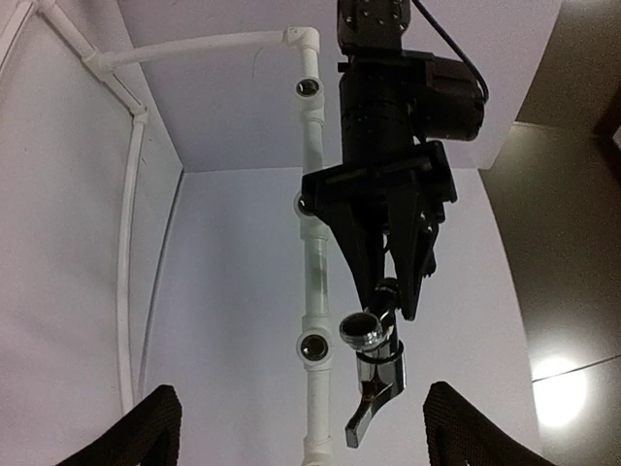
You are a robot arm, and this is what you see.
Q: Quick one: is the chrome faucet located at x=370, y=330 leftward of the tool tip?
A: no
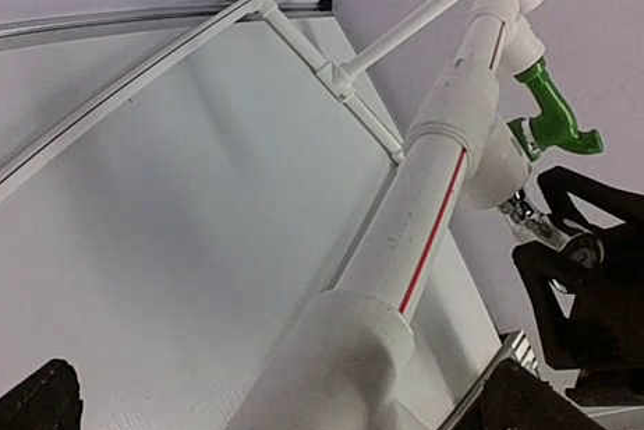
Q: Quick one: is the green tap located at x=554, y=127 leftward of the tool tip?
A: no
